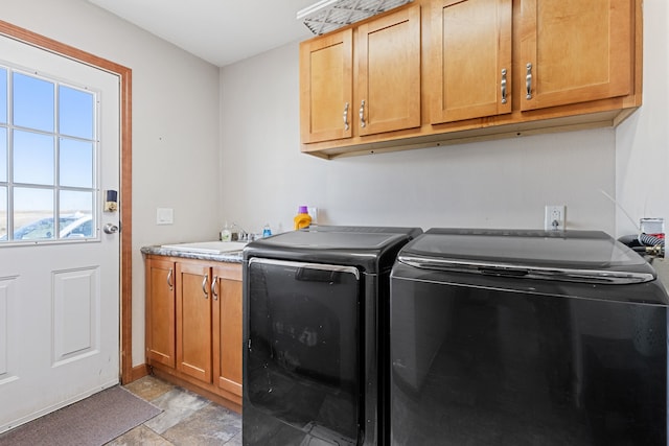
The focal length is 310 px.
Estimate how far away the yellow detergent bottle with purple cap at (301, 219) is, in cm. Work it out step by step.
Edge pixels: (302, 205), (302, 228)
Physical span ≈ 16.0 cm
Span in the image = 228 - 205 = 23 px
Depth = focal length × physical span / span in the image = 310 × 16.0 / 23 = 215.7 cm
